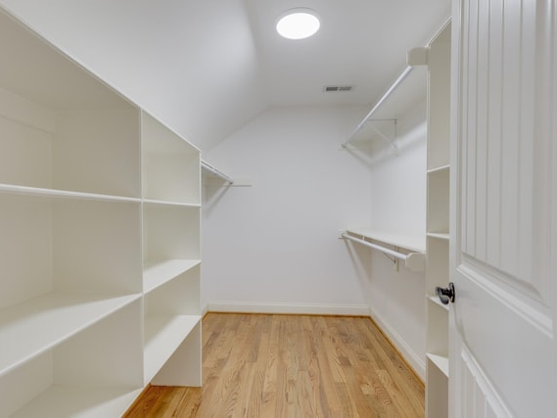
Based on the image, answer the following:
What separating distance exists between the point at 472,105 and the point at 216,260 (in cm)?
280

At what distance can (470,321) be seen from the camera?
67 centimetres

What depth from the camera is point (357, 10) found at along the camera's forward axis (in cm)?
153

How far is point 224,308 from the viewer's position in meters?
3.06

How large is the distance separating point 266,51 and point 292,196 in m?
1.50

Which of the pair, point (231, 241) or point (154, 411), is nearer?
point (154, 411)

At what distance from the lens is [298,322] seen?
9.26ft

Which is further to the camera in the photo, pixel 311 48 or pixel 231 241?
pixel 231 241

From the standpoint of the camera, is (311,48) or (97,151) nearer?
(97,151)

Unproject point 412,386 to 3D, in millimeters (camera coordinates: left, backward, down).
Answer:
(-901, -1805, 1189)

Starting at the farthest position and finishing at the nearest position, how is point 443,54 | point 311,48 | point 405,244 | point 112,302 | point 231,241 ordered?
point 231,241 → point 311,48 → point 405,244 → point 443,54 → point 112,302

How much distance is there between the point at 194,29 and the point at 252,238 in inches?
82.2

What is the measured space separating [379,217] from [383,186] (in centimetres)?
33

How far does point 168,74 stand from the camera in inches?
59.8

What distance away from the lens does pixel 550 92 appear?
15.5 inches

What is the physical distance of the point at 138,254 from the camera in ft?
3.49

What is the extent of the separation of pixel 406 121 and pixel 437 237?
135cm

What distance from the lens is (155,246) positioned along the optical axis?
1.82 m

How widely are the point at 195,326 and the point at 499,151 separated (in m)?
1.80

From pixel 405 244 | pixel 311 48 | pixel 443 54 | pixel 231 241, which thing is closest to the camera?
pixel 443 54

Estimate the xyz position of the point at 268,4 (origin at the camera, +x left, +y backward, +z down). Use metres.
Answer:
(0.05, -1.51, -1.14)

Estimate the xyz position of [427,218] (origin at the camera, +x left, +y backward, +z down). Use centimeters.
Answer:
(-72, -130, 5)

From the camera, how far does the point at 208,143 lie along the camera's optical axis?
2.79m
